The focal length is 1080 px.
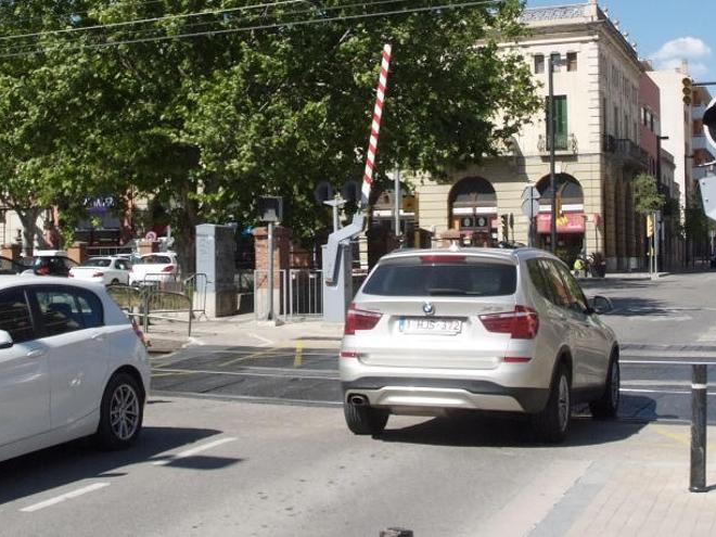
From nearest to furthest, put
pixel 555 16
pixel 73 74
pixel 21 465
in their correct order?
pixel 21 465, pixel 73 74, pixel 555 16

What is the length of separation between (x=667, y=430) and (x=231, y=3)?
18.1m

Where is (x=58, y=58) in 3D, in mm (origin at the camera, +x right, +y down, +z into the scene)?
(-7367, -5169, 26669)

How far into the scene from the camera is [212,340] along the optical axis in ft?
68.9

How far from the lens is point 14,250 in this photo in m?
55.7

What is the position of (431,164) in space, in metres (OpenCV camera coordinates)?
(1.88, -2.67, 27.75)

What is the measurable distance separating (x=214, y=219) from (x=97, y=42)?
5.60 metres

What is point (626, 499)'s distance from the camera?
23.4 ft

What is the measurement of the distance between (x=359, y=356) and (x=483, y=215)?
168 feet

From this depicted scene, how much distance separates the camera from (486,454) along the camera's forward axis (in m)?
9.03

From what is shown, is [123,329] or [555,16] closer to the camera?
[123,329]

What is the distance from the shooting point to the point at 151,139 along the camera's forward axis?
89.1 ft

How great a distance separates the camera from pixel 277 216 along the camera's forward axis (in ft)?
76.3

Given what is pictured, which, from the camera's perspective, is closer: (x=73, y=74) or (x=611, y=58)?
(x=73, y=74)

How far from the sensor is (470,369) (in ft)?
29.1

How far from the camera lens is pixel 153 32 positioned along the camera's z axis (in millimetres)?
26406

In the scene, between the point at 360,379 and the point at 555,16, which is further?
the point at 555,16

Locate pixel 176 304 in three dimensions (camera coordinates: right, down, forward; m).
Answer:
(-4.04, 0.80, 24.13)

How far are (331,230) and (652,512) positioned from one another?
26.7 meters

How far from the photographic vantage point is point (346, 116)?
2655cm

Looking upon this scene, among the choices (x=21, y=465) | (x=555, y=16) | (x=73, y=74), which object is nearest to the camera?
(x=21, y=465)

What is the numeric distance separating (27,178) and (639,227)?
55170mm

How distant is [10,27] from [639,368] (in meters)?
20.3
